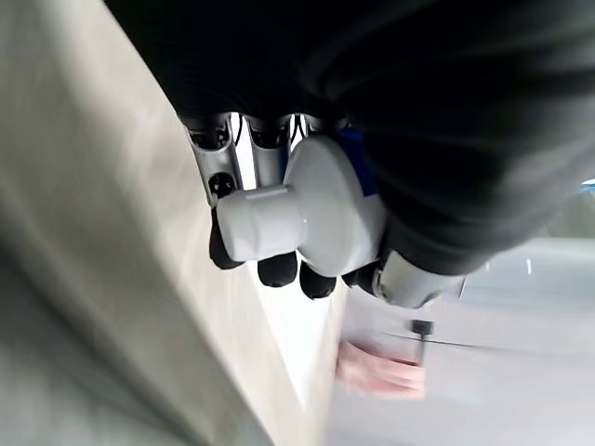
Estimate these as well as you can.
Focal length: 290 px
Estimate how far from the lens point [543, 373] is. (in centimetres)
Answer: 87.1 centimetres
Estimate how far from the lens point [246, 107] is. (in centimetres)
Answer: 10.1 centimetres
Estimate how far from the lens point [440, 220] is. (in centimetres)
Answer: 6.8 centimetres
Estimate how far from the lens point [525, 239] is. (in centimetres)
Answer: 7.5 centimetres
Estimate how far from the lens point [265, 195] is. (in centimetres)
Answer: 11.1 centimetres
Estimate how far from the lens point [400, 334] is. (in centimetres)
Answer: 92.9 centimetres
